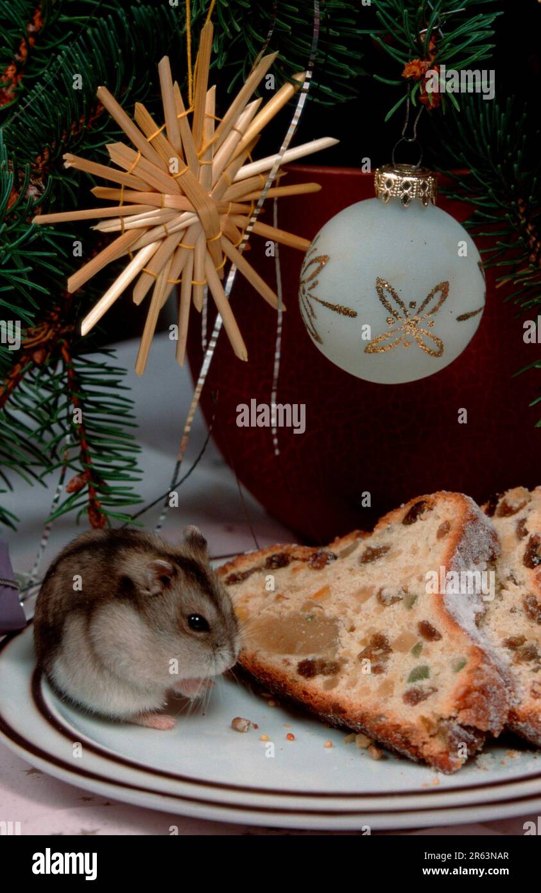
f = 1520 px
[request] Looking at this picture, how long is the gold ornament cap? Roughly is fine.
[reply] 2 centimeters
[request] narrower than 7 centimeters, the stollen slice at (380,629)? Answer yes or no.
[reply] No
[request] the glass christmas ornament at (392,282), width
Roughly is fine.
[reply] 6 centimeters
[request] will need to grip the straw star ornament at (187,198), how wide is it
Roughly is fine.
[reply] 11 centimeters
